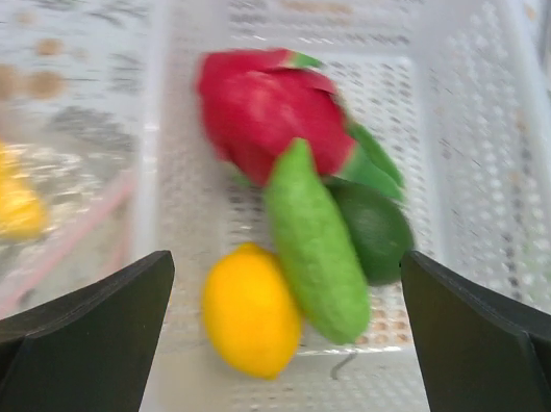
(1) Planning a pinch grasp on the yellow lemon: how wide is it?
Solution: 60 mm
